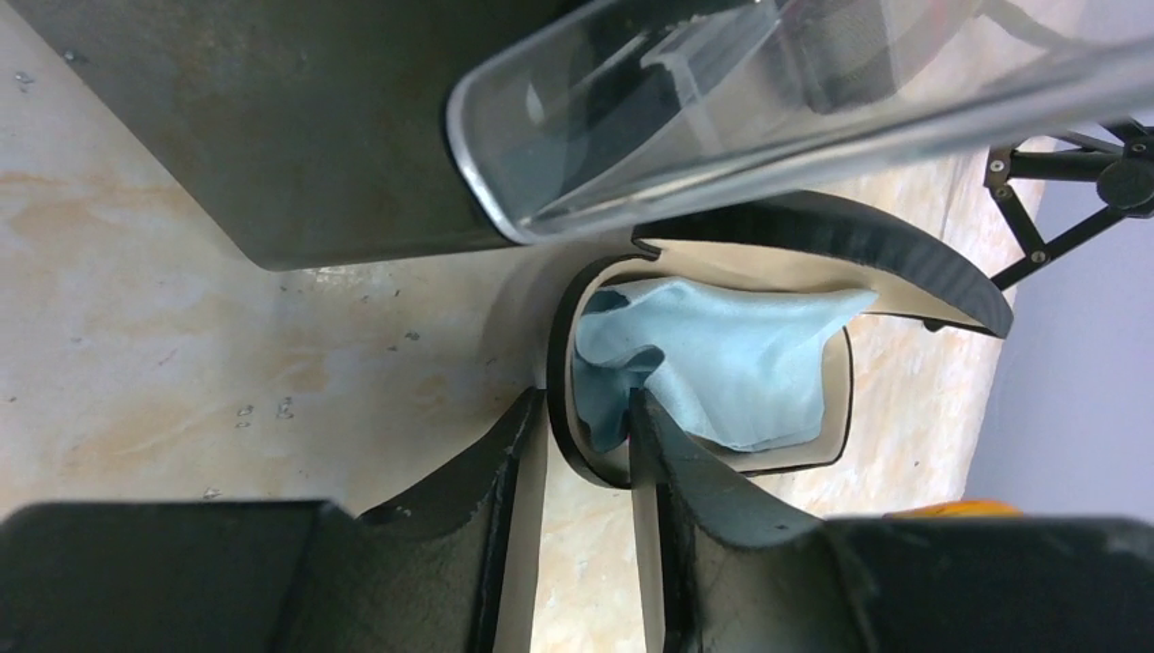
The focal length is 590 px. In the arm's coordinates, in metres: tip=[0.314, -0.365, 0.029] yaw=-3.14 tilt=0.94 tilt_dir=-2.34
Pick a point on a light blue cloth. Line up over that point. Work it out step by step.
Light blue cloth: at (706, 343)
Spot straight below the gripper: (586, 402)
Offset right in the image ≈ 0.042 m
Offset up in the image ≈ 0.008 m
Image right, in the arm's axes = (cos(yaw), sin(yaw)) = (cos(-3.14), sin(-3.14)) = (-1.000, -0.002)
Image up, in the arm's axes = (-sin(yaw), cos(yaw)) = (0.002, -1.000)
Move = offset right × image right + offset up × image up = 0.042 × (-1.000, -0.002) + 0.008 × (0.002, -1.000) = (-0.042, -0.008) m
Goal = tip + move = (0.314, -0.365) + (-0.042, -0.008) = (0.272, -0.373) m
Distance to move = √((-0.042)² + (-0.008)²) = 0.043 m
Already lined up (within 0.02 m)? 0.043 ≥ 0.02, so no
